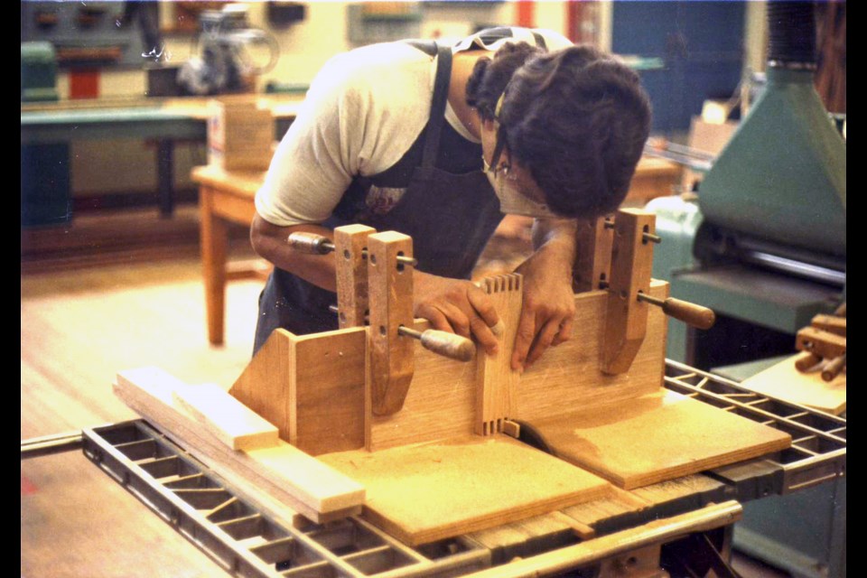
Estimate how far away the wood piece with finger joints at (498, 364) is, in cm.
142.0
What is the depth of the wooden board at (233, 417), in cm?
130.1
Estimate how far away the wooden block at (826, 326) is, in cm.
214.1
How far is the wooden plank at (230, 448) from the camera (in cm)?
123.6
